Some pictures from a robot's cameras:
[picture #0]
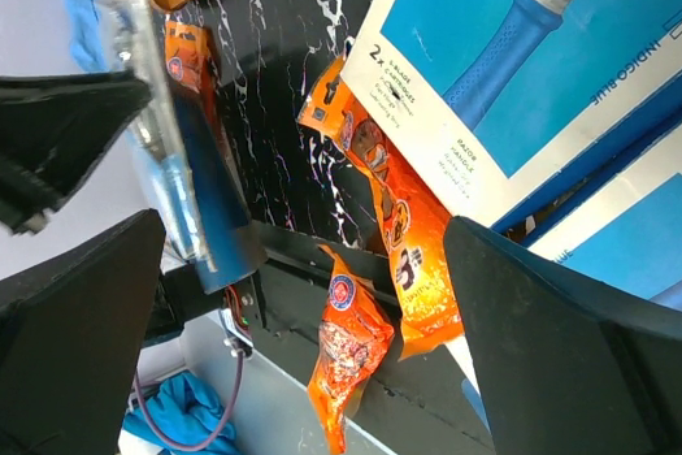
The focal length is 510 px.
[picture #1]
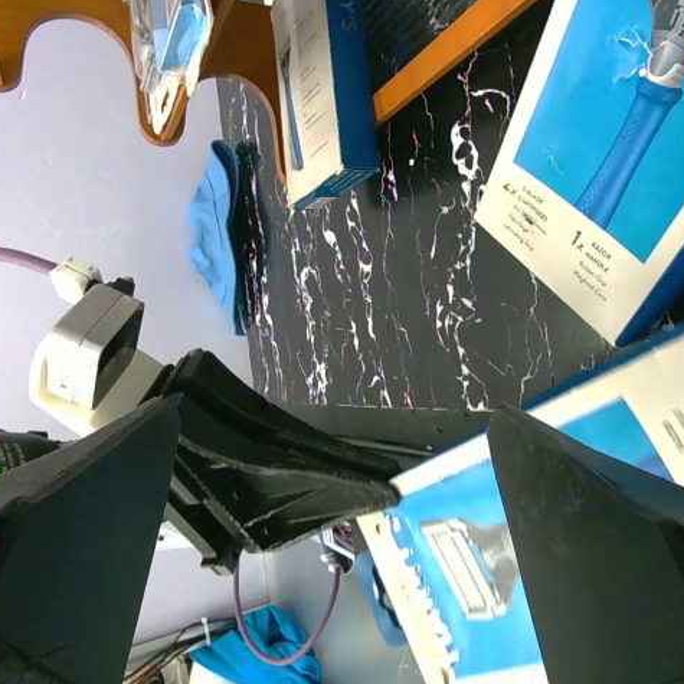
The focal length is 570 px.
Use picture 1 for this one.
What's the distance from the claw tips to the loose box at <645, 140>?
The gap from the gripper tips to the loose box at <645, 140> is around 0.187 m.
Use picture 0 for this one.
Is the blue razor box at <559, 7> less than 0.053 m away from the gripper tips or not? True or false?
False
